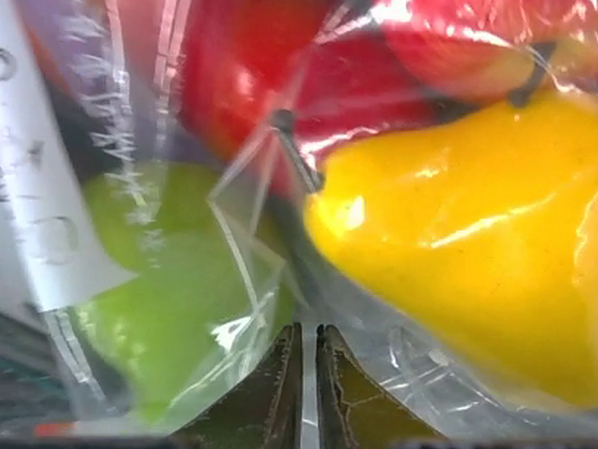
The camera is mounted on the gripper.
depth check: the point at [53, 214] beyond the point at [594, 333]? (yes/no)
Yes.
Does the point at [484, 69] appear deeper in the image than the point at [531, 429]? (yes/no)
No.
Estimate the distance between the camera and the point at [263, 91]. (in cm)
14.5
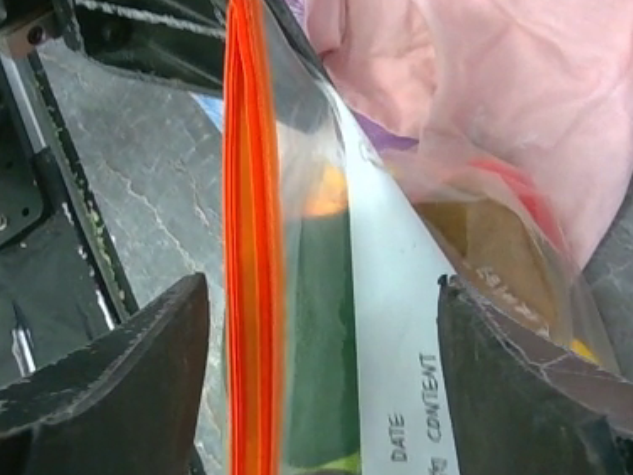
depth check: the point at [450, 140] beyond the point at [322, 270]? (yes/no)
Yes.
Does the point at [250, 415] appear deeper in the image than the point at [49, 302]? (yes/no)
No.
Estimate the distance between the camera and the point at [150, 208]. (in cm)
42.5
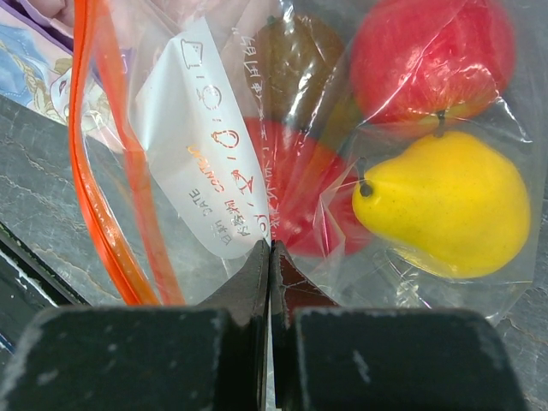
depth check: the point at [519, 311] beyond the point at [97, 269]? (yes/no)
No.
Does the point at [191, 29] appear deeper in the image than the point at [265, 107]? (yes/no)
No.
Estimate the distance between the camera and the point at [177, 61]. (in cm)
13.0
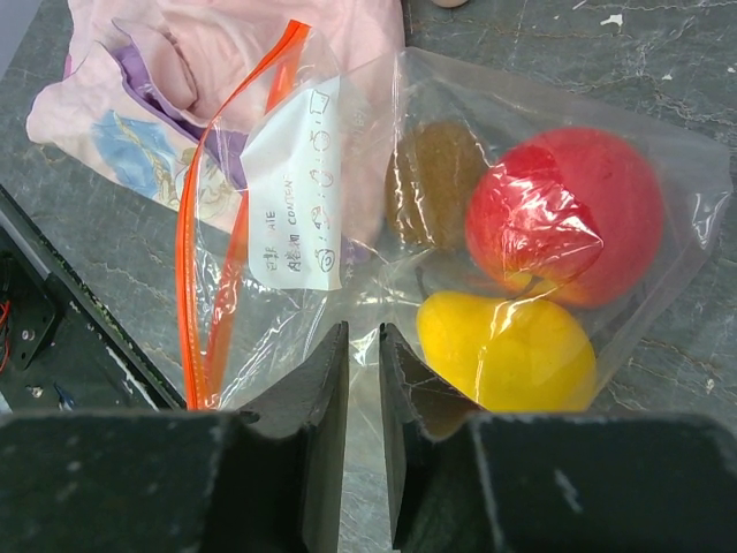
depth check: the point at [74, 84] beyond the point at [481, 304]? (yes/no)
Yes.
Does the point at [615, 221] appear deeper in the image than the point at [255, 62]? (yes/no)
No.
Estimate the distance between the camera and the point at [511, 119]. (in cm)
26.2
